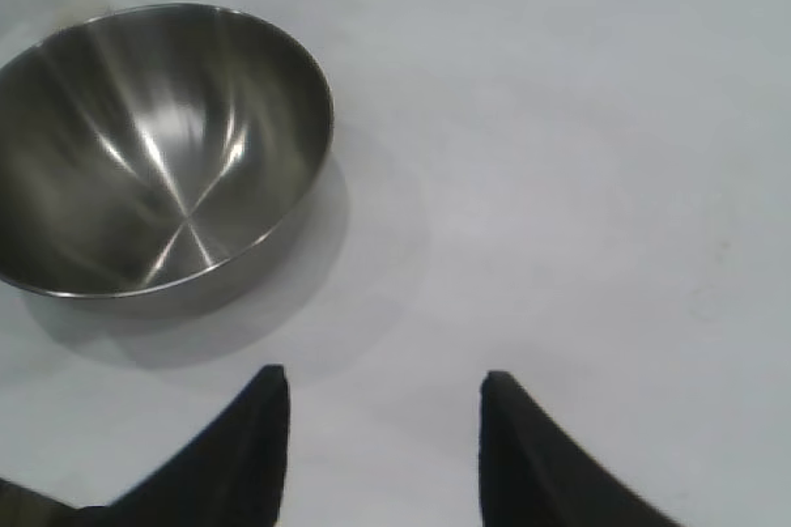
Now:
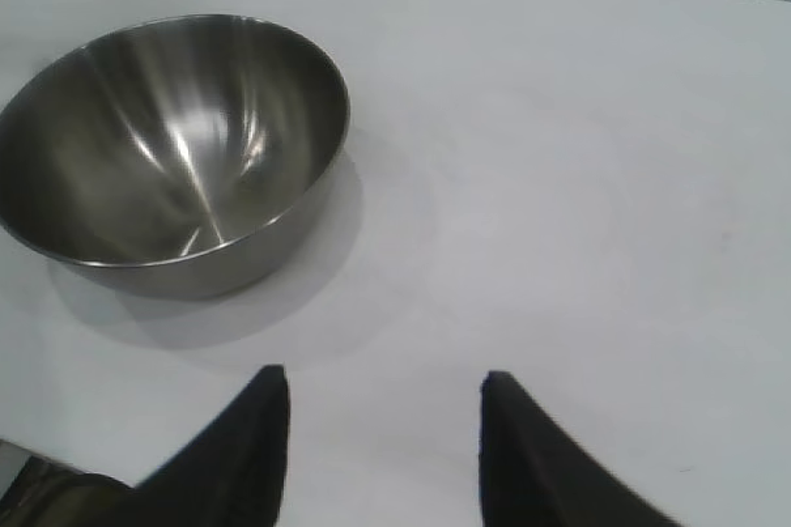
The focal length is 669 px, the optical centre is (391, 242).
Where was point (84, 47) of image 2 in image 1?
[39, 45]
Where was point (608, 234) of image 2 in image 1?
[605, 235]
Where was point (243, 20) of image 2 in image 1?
[218, 11]
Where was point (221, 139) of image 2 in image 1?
[197, 137]
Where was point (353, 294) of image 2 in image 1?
[343, 306]
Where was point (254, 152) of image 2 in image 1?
[233, 151]
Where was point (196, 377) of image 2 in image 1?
[181, 400]
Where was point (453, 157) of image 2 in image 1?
[441, 153]
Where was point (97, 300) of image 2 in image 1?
[69, 317]
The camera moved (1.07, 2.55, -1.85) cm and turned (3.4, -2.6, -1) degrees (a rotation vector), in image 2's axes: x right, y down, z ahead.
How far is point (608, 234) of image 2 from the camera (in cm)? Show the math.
Match in image 1: (605, 235)
Lens distortion: small
Without the rotation = (605, 235) rotated by (-3.4, 2.6, 1) degrees = (639, 279)
Disparity in y = 279 - 234 = 45 px
Pixels from centre = 279 - 242 = 37 px
Depth = (focal length × move down - pixels from centre × move ahead) / disparity = (669 × 2.55 - 37 × (-1.85)) / 45 = (1705.95 - (-68.45)) / 45 = 1774.4 / 45 = 39.4 cm
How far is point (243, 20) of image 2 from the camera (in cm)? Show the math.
Match in image 1: (218, 11)
Lens distortion: small
Without the rotation = (218, 11) rotated by (-3.4, 2.6, 1) degrees = (256, 54)
Disparity in y = 54 - 20 = 34 px
Pixels from centre = 54 - 242 = -188 px
Depth = (focal length × move down - pixels from centre × move ahead) / disparity = (669 × 2.55 - (-188) × (-1.85)) / 34 = (1705.95 - 347.8) / 34 = 1358.15 / 34 = 39.9 cm
